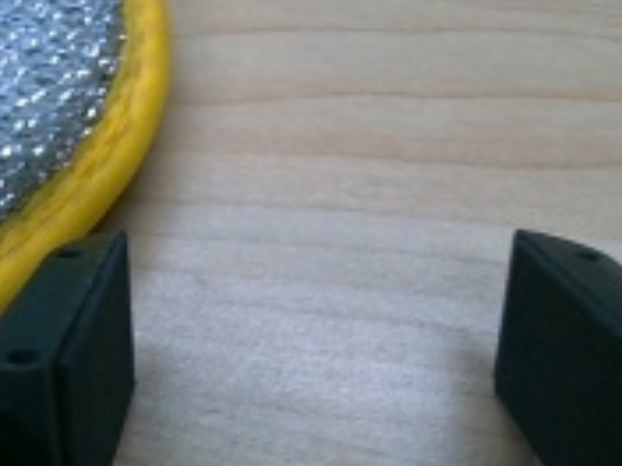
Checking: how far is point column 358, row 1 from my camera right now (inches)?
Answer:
5.9 in
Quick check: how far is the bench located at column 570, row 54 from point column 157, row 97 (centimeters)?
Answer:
7.8 cm
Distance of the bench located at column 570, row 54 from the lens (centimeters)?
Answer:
14.7 cm
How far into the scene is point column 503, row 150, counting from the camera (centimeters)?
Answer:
13.6 cm
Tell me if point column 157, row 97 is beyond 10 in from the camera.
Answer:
nope
